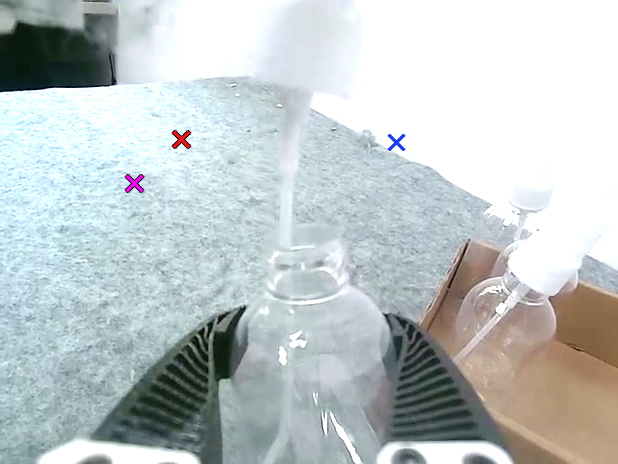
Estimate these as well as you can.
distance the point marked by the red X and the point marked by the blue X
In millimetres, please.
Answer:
264 mm.
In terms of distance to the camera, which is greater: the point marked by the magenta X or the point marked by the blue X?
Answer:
The point marked by the blue X.
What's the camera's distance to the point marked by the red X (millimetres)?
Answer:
431 mm.
